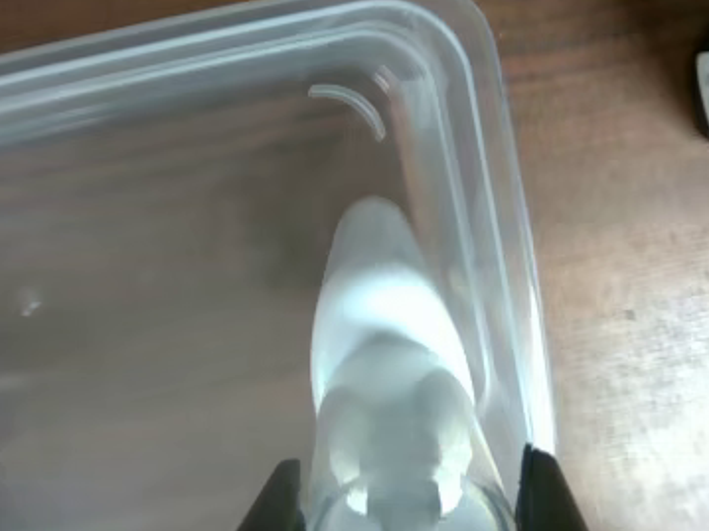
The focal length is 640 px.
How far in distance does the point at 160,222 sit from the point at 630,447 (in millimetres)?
218

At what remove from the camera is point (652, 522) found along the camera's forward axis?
0.29m

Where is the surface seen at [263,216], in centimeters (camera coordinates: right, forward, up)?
(-3.4, 24.3, 1.9)

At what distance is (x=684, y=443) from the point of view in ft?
0.91

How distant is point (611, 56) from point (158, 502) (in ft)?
0.83

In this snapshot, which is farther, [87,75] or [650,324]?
[650,324]

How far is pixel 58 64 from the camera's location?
0.23m

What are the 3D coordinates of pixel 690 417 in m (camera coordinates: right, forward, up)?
(0.146, 0.274, -0.066)

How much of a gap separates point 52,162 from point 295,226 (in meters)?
0.09

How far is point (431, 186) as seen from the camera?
24.4 cm

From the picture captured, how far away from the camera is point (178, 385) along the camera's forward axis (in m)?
0.26

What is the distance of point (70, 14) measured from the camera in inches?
8.77

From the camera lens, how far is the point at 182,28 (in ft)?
0.74

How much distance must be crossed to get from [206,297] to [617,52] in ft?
0.59

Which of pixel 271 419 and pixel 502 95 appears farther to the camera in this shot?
pixel 271 419

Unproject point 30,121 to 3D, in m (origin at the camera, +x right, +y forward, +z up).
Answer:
(-0.116, 0.231, 0.052)

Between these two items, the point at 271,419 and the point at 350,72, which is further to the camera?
the point at 271,419

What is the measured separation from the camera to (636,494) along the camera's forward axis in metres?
0.28

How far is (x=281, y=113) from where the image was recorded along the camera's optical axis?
0.768 ft

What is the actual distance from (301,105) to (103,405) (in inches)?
5.61

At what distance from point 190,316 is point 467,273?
0.11 meters
